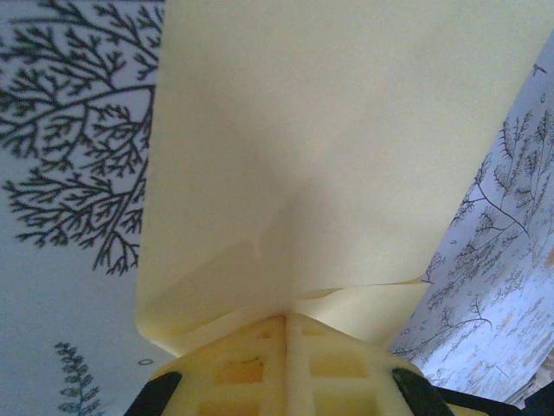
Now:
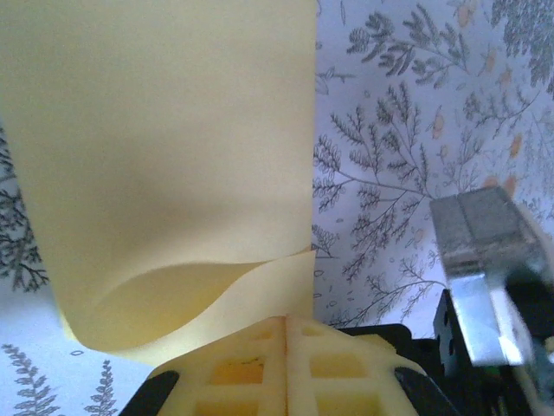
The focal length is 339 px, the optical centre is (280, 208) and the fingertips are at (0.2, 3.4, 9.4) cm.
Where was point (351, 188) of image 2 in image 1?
[478, 208]
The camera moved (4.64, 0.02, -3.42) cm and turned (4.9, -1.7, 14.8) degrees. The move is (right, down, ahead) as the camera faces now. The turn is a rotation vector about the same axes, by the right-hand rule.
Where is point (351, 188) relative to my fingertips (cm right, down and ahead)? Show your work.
In image 1: (478, 208)
Lens distortion: small
Corrected for the turn = (478, 208) rotated by (-4.9, 1.7, -14.8) degrees = (488, 184)
Parallax in x = 488 - 351 = 137 px
Pixels from centre = 488 - 280 = 208 px
Depth = (focal length * move right - pixels from centre * move ahead) / parallax = (339 * 4.64 - 208 * (-3.42)) / 137 = (1572.96 - (-711.36)) / 137 = 2284.32 / 137 = 16.7 cm
Right of the camera = (x - centre x) * depth / focal length = (351 - 280) * 16.7 / 339 = 3.5 cm
Down from the camera = (y - centre y) * depth / focal length = (188 - 208) * 16.7 / 339 = -1.0 cm
Offset = (right, down, depth) - fingertips = (3.5, -1.0, 16.7) - (0.2, 3.4, 9.4) = (3.3, -4.4, 7.3) cm
Between the fingers? no
